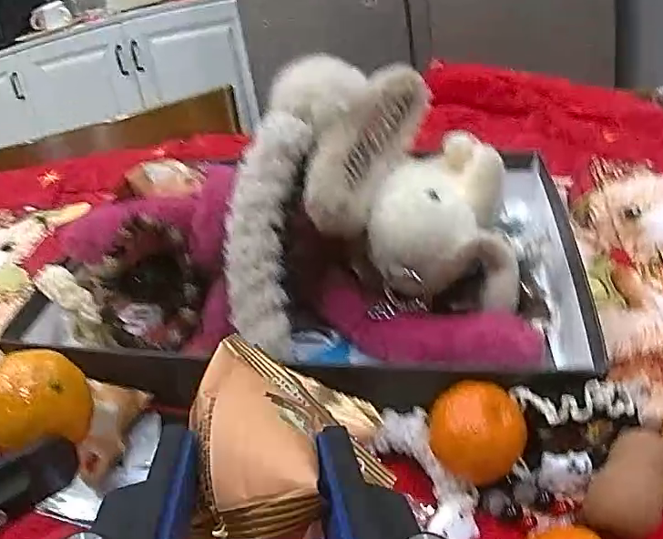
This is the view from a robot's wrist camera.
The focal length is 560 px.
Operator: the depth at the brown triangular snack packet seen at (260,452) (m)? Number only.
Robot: 0.103
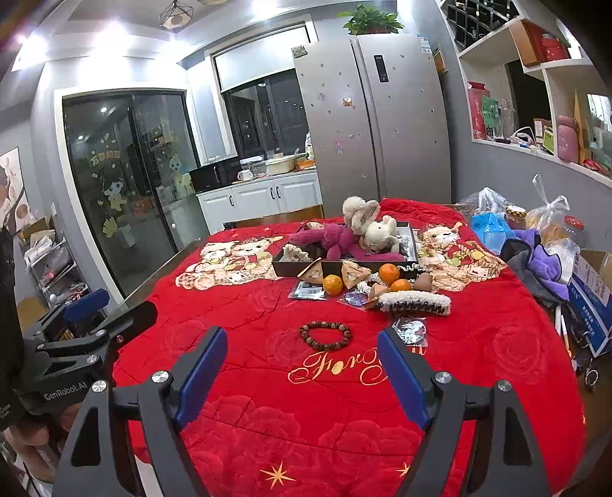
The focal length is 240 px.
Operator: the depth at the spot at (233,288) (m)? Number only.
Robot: 0.528
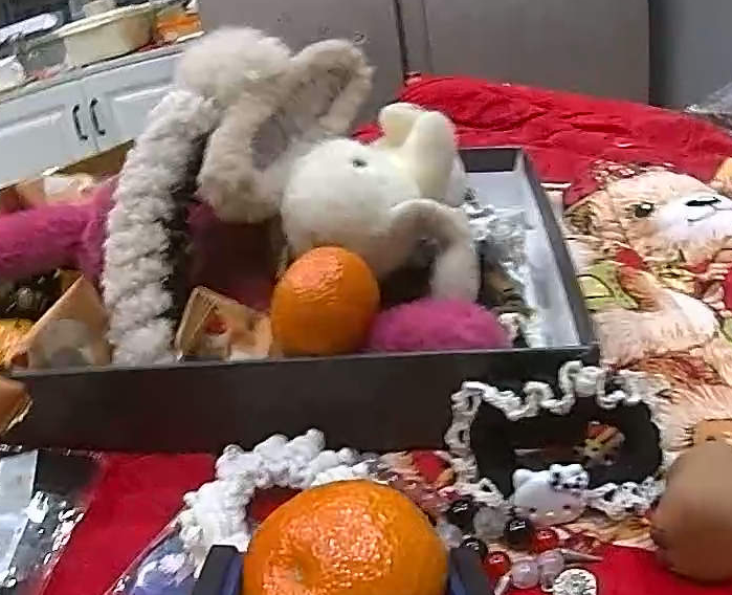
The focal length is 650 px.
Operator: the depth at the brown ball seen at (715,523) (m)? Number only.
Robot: 0.143
